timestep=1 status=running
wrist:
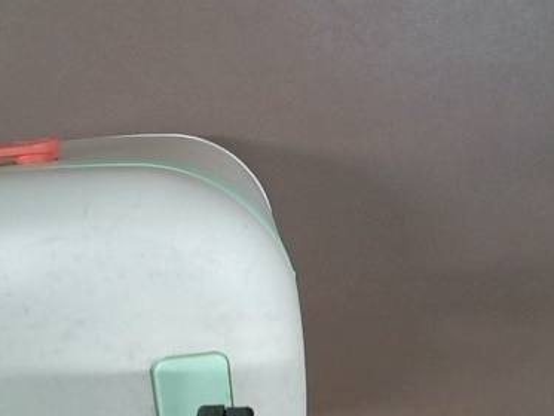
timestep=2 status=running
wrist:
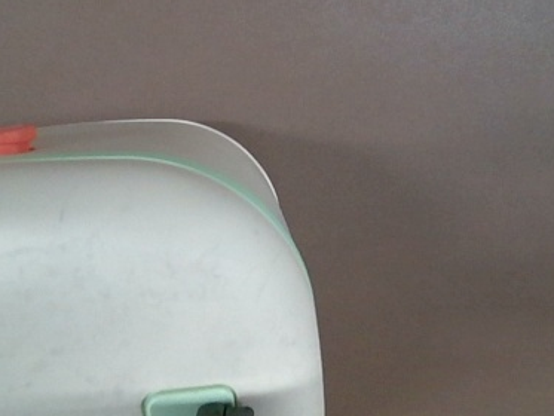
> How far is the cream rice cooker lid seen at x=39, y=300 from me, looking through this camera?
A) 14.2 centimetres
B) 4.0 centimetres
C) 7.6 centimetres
A
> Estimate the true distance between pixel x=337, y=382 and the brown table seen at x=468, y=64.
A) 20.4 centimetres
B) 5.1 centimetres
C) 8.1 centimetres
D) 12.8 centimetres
A
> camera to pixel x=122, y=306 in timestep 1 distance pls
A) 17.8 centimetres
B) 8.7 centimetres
A
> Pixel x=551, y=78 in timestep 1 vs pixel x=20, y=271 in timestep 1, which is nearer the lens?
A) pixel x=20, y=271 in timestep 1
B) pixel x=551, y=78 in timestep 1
A
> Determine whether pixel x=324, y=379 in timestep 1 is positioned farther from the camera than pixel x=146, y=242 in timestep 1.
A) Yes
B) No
A
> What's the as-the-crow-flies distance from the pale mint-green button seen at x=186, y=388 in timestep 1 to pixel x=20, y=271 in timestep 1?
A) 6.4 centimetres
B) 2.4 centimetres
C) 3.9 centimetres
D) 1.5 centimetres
A
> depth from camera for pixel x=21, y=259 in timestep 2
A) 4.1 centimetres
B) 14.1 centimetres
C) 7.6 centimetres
B
